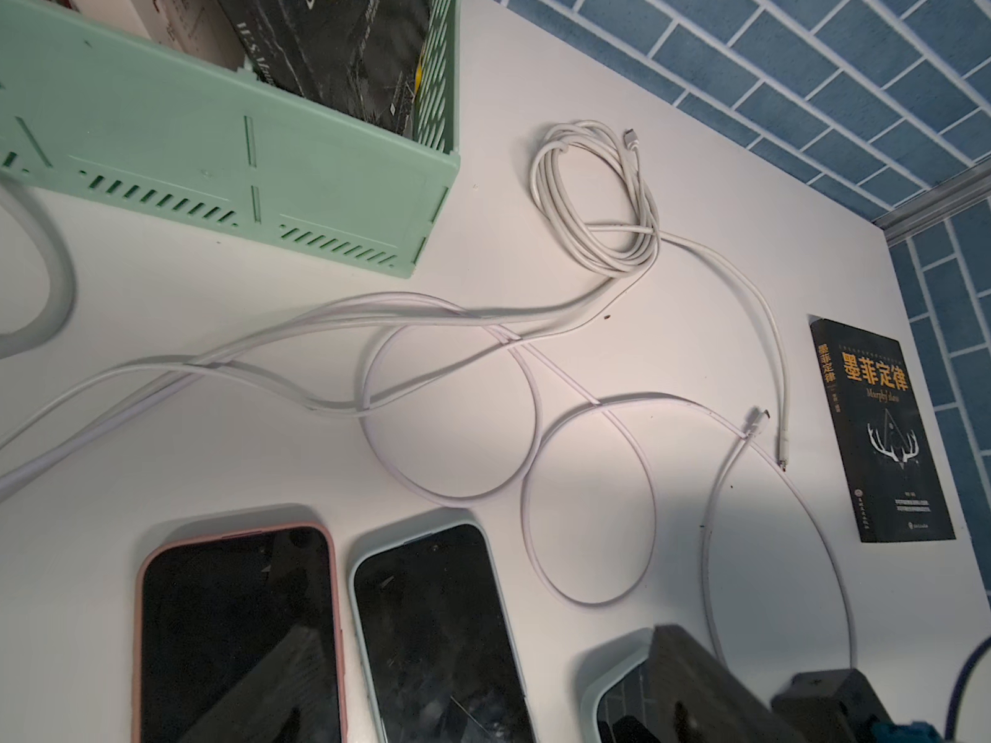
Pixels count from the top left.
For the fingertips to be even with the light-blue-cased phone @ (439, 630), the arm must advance 0.068 metres.
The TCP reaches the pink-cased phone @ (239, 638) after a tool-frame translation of 0.102 metres left, 0.074 metres down and 0.046 metres forward.
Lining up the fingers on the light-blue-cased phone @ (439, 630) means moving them 0.025 metres left and 0.102 metres down.
